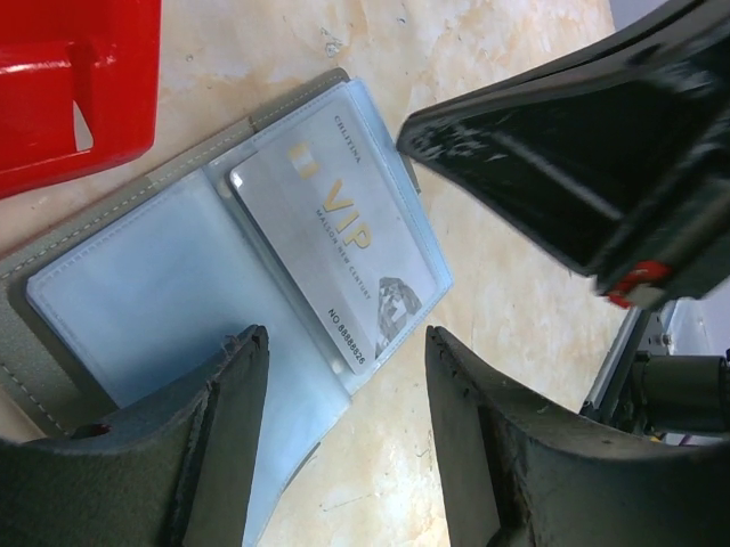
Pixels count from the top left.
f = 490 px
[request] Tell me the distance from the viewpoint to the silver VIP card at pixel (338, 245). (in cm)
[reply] Approximately 17.4 cm.
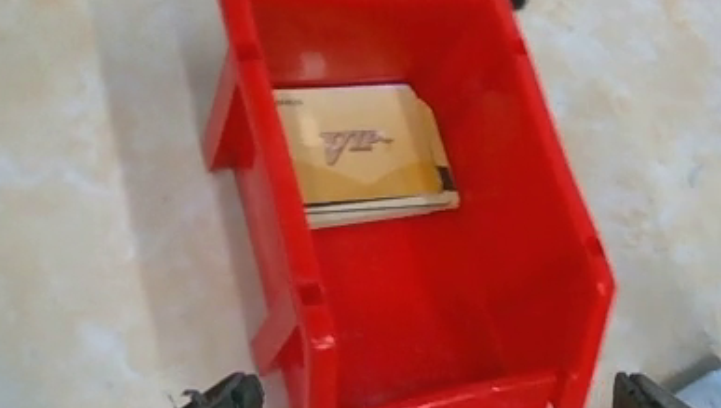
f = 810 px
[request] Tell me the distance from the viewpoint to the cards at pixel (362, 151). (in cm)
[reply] Approximately 35.4 cm.
